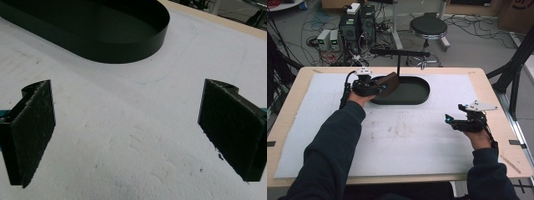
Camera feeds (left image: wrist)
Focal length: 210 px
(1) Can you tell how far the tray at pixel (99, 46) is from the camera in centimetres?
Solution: The tray at pixel (99, 46) sits about 24.2 cm away.
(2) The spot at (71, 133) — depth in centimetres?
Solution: Depth: 18.5 cm.
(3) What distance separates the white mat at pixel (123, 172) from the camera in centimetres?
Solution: Estimated at 16.7 cm.
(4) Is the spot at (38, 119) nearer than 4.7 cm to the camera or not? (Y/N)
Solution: N
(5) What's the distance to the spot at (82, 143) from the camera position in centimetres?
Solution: It's roughly 17.9 cm from the lens.
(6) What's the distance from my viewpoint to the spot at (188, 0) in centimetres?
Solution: I'd estimate 174.7 cm.
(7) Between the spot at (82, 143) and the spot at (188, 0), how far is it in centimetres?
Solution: It's about 183.7 cm.
